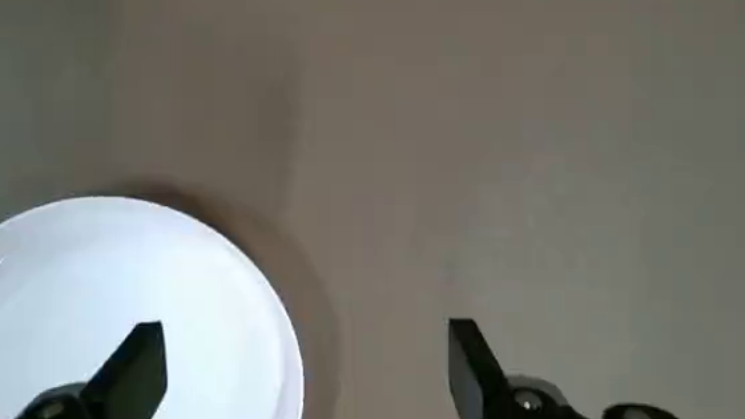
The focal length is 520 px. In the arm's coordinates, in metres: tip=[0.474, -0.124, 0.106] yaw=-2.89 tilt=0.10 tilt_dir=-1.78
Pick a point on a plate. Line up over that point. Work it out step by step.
Plate: pixel (28, 311)
Where the gripper would land: (314, 251)
Offset right in the image ≈ -0.143 m
Offset up in the image ≈ -0.028 m
Image right, in the arm's axes = (cos(yaw), sin(yaw)) = (cos(-2.89), sin(-2.89)) = (-0.969, -0.249)
Image up, in the arm's axes = (-sin(yaw), cos(yaw)) = (0.249, -0.969)
Move = offset right × image right + offset up × image up = -0.143 × (-0.969, -0.249) + (-0.028) × (0.249, -0.969) = (0.132, 0.063) m
Goal = tip + move = (0.474, -0.124) + (0.132, 0.063) = (0.606, -0.061) m
Length of the move = √(0.132² + 0.063²) = 0.146 m
Lined up before moving (within 0.02 m)? 0.146 ≥ 0.02, so no
